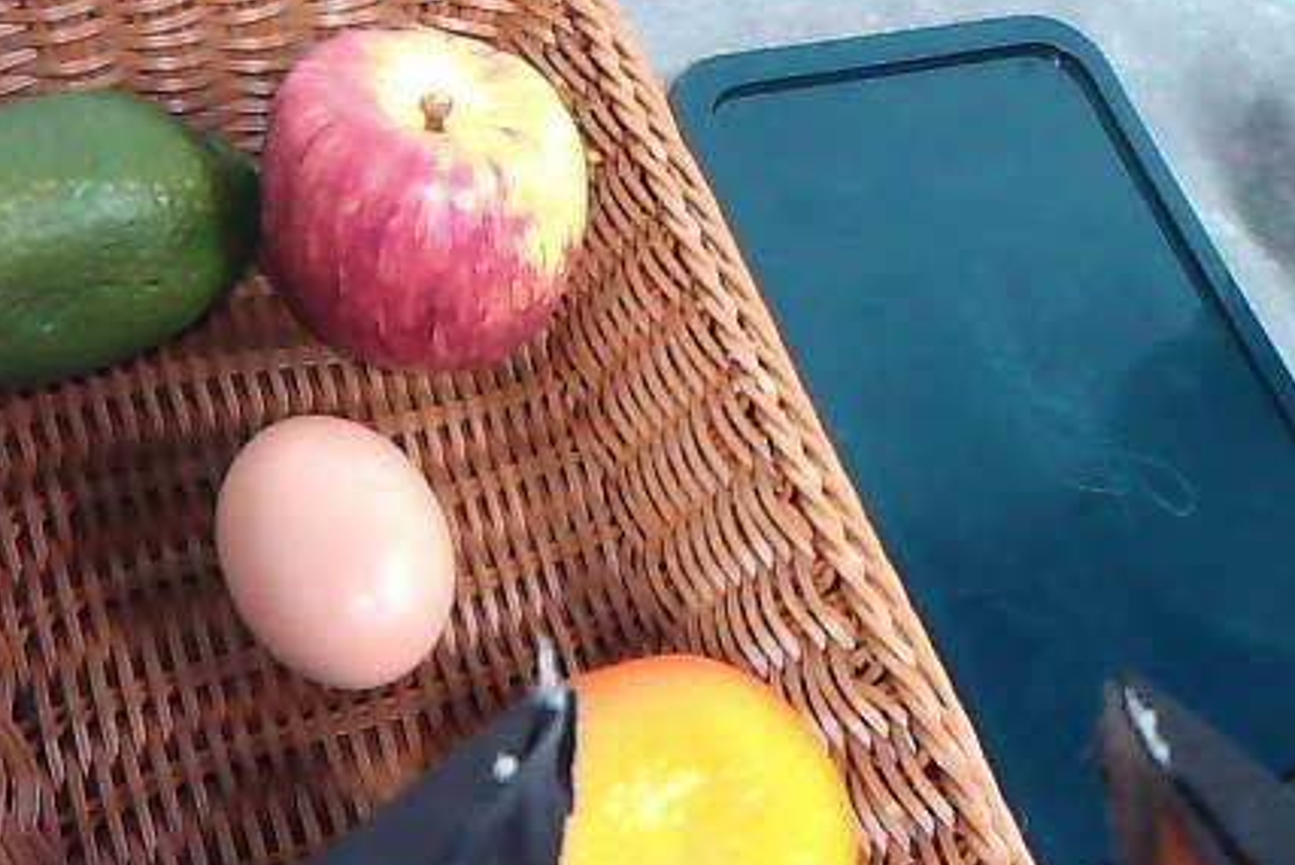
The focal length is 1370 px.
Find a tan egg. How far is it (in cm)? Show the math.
Location: (338, 547)
Endpoints: (240, 455), (433, 649)
Span in pixels = √((433 − 240)² + (649 − 455)²) = 274 px
True span ≈ 5.6 cm
Depth = focal length × true span ÷ span in pixels = 1370 × 5.6 ÷ 274 = 28.0 cm
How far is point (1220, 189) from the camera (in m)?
0.484
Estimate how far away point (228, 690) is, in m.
0.296
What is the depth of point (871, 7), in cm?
47.1
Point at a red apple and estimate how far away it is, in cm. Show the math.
Location: (426, 198)
Endpoints: (424, 31), (424, 368)
Span in pixels = 368 − 31 = 337 px
True span ≈ 7.6 cm
Depth = focal length × true span ÷ span in pixels = 1370 × 7.6 ÷ 337 = 30.9 cm
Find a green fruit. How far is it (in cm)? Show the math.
Location: (34, 241)
Endpoints: (18, 101), (77, 375)
Span in pixels = √((77 − 18)² + (375 − 101)²) = 280 px
True span ≈ 5.7 cm
Depth = focal length × true span ÷ span in pixels = 1370 × 5.7 ÷ 280 = 27.9 cm
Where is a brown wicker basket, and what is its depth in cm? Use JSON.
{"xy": [74, 745], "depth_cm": 27.8}
